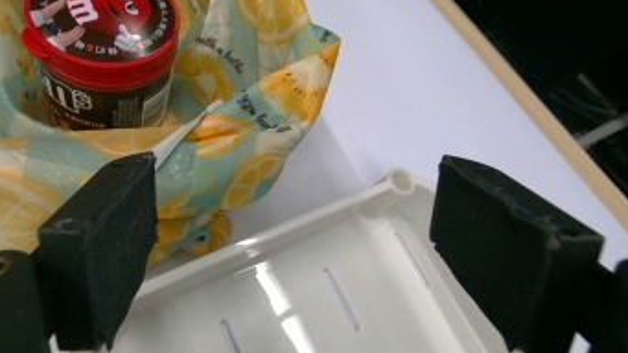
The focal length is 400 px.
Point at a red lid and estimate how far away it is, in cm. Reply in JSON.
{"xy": [102, 19], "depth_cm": 16.8}
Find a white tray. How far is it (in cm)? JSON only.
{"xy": [330, 293], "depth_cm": 21.8}
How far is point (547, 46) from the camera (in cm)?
137.0
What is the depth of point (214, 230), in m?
0.196
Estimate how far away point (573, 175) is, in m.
0.326
